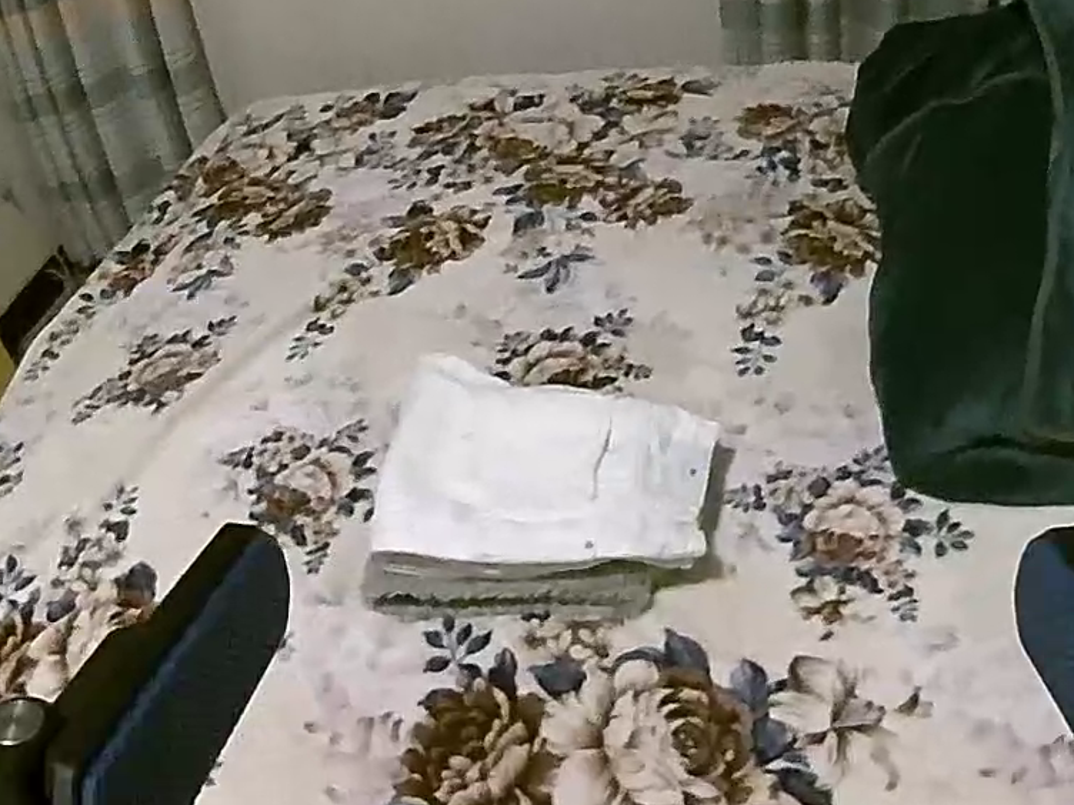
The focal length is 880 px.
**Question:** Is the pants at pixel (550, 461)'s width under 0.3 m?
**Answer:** yes

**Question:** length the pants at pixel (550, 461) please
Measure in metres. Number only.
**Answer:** 0.297

